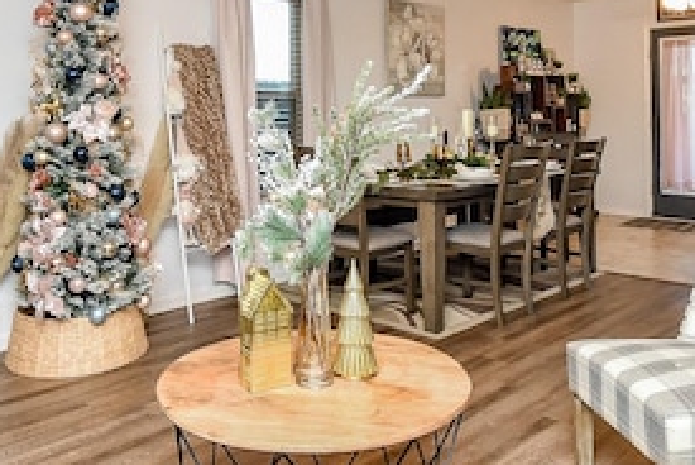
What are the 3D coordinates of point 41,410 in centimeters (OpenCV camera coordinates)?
(-126, 71, 324)

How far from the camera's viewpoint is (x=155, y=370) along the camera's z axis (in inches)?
147

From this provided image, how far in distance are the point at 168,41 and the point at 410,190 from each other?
1.77 metres

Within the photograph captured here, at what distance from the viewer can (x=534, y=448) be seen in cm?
294

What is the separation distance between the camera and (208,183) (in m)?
4.75

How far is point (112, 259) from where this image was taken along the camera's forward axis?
12.1ft

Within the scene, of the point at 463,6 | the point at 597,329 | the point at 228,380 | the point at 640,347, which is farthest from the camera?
the point at 463,6

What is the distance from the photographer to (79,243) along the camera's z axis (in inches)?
142

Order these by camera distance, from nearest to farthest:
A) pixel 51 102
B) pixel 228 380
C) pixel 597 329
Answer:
pixel 228 380 → pixel 51 102 → pixel 597 329

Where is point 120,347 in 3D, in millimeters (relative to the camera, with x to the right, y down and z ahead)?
(-1105, 535, 3775)

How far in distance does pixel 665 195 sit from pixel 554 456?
627cm

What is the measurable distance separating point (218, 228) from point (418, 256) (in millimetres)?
1252

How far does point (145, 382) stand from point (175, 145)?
5.19 feet

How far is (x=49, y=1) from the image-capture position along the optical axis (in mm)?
3527

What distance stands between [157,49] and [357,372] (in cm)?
307

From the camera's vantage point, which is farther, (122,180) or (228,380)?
(122,180)

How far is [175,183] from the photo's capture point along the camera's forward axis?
445 centimetres

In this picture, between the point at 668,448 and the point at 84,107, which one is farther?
the point at 84,107

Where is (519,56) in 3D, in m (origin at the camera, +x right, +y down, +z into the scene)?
(1.74, -1.81, 7.70)

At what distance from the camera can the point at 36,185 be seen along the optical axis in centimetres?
359

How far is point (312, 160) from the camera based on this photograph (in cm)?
198

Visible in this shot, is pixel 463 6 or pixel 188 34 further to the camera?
pixel 463 6

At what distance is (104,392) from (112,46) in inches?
63.9
